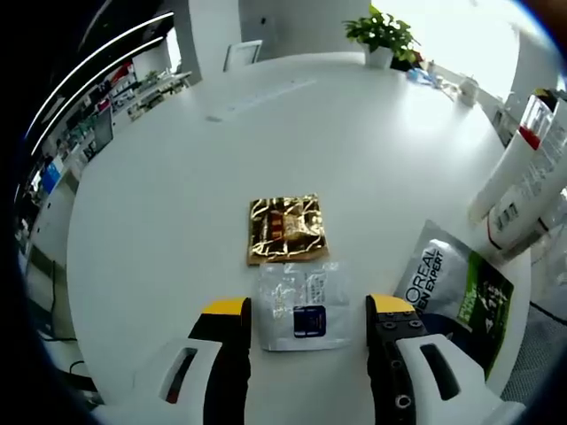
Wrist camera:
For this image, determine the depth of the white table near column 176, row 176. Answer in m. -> 0.200
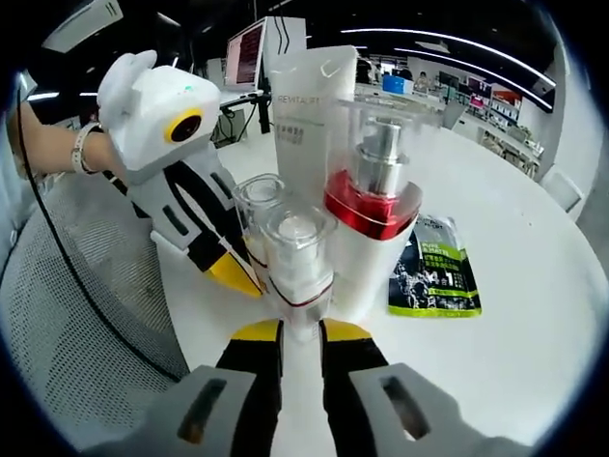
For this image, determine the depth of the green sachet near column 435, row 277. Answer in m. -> 0.181
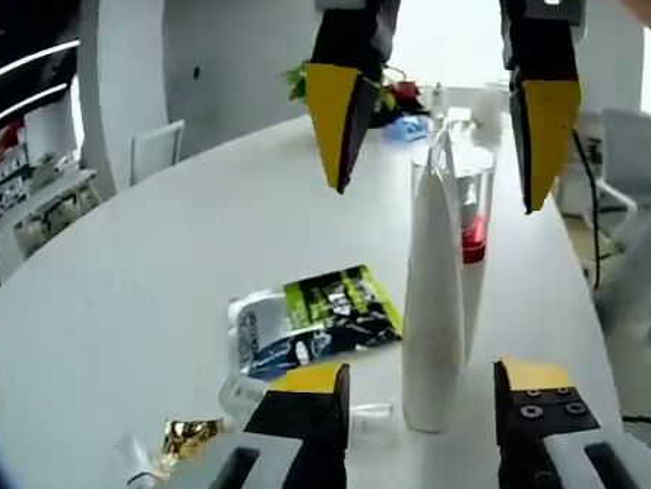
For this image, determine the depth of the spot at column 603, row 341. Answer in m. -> 0.179
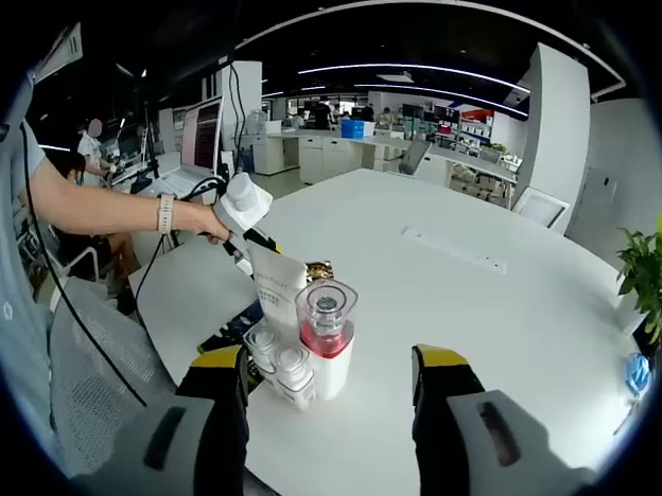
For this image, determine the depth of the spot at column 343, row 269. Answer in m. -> 0.435
